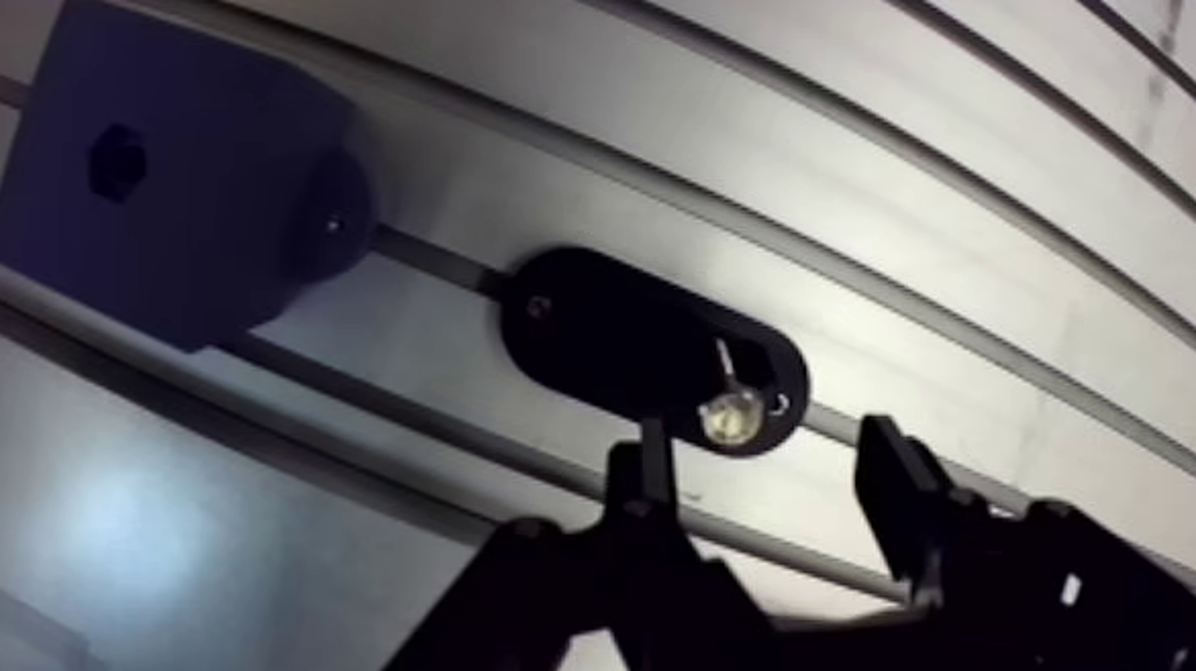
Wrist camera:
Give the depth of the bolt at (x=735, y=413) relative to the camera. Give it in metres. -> Estimated at 0.233 metres.
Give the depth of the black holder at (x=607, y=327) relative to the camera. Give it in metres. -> Estimated at 0.240 metres.
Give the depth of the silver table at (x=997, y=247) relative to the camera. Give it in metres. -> Estimated at 0.262 metres.
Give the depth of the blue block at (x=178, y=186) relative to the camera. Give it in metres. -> Estimated at 0.162 metres.
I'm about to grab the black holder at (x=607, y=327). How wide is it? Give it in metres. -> The black holder at (x=607, y=327): about 0.045 metres.
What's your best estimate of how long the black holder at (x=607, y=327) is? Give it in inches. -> Around 4.2 inches long.
